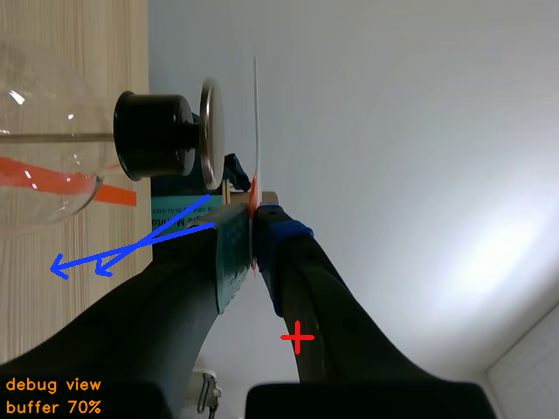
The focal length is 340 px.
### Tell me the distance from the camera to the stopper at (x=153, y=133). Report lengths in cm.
Somewhere near 14.0 cm.

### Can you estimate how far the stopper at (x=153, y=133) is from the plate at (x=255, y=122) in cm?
It's about 87.8 cm.

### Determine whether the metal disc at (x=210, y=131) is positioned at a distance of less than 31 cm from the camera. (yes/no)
yes

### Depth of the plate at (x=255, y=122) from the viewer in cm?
That's 99.1 cm.

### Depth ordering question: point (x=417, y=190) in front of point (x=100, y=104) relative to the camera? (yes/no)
no

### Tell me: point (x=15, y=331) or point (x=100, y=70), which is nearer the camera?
point (x=15, y=331)

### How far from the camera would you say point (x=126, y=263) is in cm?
I'd estimate 42.5 cm.

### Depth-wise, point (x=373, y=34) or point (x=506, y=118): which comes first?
That would be point (x=373, y=34).

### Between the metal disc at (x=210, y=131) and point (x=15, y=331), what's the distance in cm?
approx 21.6 cm

